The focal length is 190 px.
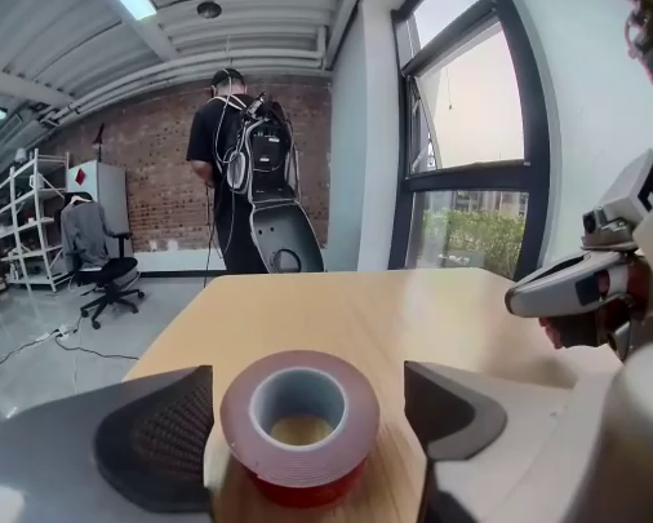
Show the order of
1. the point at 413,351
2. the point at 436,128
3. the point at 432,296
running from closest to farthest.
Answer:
the point at 413,351
the point at 432,296
the point at 436,128

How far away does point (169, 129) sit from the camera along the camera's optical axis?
5.717ft

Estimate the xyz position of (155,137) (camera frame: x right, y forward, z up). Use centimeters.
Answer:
(-212.8, 171.9, 161.8)

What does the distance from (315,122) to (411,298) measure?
2.55 metres

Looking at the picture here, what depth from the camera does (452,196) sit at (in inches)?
43.00

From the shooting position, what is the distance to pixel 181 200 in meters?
2.03

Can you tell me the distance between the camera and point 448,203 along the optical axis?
3.724 feet

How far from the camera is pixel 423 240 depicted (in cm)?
139.4

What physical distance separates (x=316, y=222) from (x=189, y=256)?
5.744 ft

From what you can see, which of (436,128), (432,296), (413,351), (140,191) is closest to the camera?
(413,351)

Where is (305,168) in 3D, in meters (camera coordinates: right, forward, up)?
(-0.248, 2.241, 1.134)

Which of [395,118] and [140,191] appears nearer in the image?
[395,118]

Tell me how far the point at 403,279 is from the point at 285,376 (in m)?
0.30

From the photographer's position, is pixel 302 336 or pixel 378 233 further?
pixel 378 233

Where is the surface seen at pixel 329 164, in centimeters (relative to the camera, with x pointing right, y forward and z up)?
(5.0, 228.5, 120.1)

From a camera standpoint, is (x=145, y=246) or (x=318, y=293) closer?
(x=318, y=293)

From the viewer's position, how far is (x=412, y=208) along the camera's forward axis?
1.34m

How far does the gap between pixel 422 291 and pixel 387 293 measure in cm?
6.4

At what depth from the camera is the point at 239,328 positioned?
19.4 cm

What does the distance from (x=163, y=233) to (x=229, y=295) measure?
272.0 centimetres

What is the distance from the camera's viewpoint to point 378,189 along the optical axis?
1.29 metres

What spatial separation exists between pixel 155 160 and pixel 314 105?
211.3 centimetres

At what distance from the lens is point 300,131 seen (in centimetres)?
209.9
